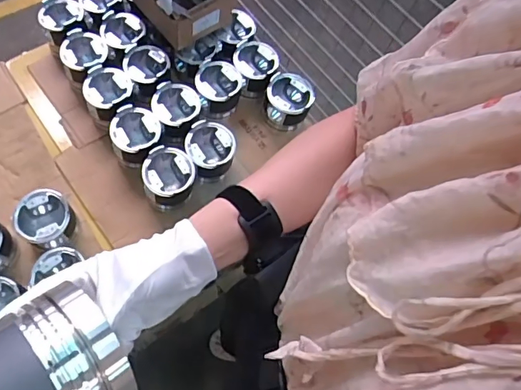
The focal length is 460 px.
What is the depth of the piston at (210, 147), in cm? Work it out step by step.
Opposite edges: (209, 120), (209, 181)
Physical size ≈ 12.5 cm
Apparent size = 181 - 120 = 61 px
Depth = focal length * physical size / apparent size = 460 * 12.5 / 61 = 94.3 cm
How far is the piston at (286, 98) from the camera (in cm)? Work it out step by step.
Opposite edges: (288, 72), (288, 131)
Physical size ≈ 12.9 cm
Apparent size = 131 - 72 = 59 px
Depth = focal length * physical size / apparent size = 460 * 12.9 / 59 = 100.6 cm
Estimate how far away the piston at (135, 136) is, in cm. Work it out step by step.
Opposite edges: (135, 106), (135, 167)
Physical size ≈ 12.6 cm
Apparent size = 167 - 106 = 61 px
Depth = focal length * physical size / apparent size = 460 * 12.6 / 61 = 95.0 cm
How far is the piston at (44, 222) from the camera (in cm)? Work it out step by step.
Opposite edges: (12, 218), (76, 218)
Physical size ≈ 12.1 cm
Apparent size = 76 - 12 = 64 px
Depth = focal length * physical size / apparent size = 460 * 12.1 / 64 = 87.0 cm
